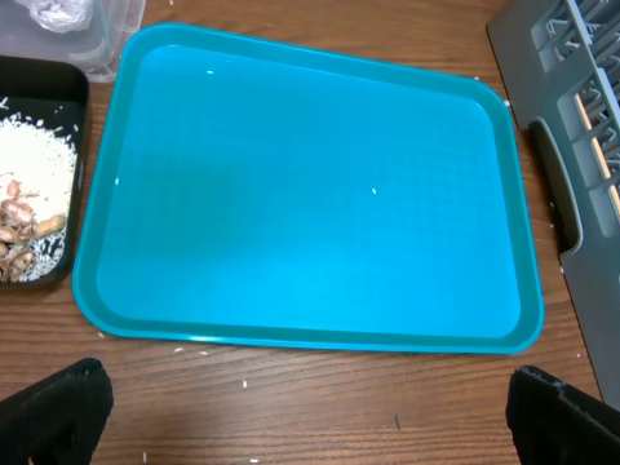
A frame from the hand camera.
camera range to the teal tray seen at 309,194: 39.4 cm
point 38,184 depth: 33.4 cm
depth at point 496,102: 47.2 cm
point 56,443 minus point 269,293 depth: -27.5 cm
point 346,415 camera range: 33.8 cm
